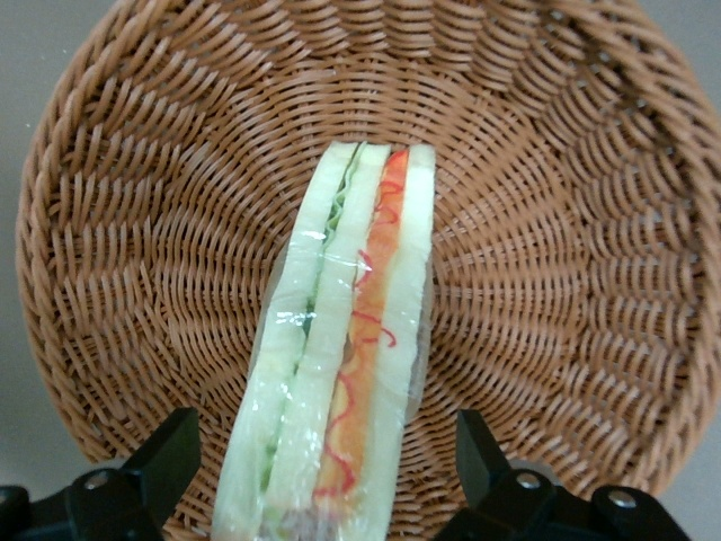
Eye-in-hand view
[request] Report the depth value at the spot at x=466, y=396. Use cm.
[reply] 22.4 cm
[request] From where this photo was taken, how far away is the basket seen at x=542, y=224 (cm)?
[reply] 20.4 cm
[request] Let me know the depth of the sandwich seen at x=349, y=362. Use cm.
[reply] 13.3 cm
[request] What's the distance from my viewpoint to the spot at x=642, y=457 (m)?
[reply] 0.177 m
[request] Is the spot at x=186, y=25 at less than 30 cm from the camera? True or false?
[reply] True
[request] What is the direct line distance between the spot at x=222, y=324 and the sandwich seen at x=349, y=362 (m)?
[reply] 0.119 m
